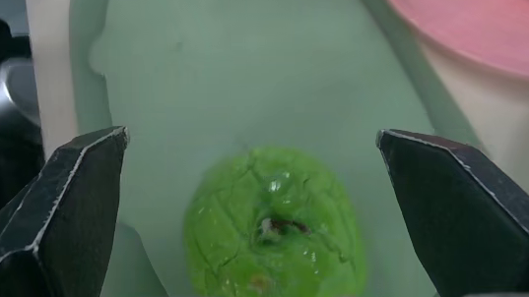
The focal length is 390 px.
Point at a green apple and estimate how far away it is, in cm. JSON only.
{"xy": [272, 239], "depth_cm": 13.4}
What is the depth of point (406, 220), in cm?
8.8
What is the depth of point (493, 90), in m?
0.215
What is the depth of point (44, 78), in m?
0.249
